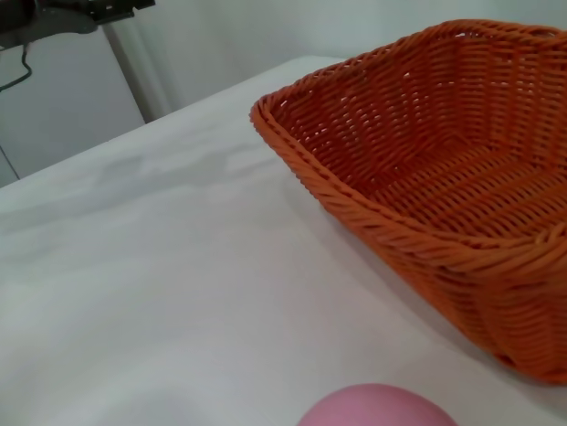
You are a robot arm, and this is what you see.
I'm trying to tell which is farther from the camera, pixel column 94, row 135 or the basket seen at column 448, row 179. pixel column 94, row 135
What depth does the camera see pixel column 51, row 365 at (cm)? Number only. 41.4
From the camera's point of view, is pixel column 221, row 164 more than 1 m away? no
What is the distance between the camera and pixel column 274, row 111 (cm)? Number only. 43.1
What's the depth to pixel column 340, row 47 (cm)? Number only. 82.7
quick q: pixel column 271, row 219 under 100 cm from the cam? yes
